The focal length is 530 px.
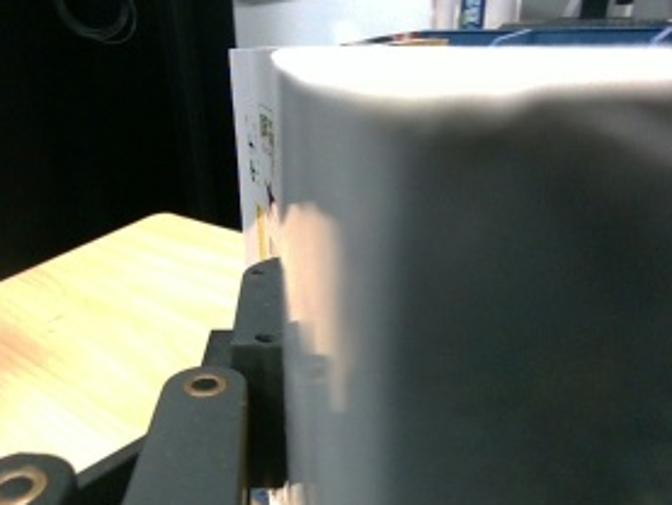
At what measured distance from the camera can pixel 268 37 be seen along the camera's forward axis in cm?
181.4

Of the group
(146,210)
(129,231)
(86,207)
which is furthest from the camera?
(146,210)

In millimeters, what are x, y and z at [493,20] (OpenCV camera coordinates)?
(520, -771, 1824)

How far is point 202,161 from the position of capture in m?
1.804

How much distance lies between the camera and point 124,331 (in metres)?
0.543

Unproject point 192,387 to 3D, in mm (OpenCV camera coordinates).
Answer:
(-23, 21, 81)

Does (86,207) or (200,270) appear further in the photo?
(86,207)

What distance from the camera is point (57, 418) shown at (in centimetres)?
42.8

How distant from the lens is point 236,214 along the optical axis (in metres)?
1.928

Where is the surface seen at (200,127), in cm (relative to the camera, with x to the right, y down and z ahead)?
(-46.0, -42.1, 175.6)

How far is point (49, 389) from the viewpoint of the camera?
0.461m

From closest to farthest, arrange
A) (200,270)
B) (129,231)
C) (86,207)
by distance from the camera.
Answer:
1. (200,270)
2. (129,231)
3. (86,207)

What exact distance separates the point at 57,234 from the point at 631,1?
1995mm

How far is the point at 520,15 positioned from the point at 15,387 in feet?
6.725

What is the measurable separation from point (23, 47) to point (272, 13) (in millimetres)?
785

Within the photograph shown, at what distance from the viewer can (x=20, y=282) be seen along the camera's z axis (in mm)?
644

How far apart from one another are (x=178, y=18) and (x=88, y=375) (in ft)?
4.612

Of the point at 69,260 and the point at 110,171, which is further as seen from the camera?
the point at 110,171

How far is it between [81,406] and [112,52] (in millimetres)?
1486

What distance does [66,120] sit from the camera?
1.574 metres

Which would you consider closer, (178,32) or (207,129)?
(178,32)

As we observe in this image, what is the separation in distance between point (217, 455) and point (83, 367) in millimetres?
488

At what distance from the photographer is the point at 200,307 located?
583 millimetres
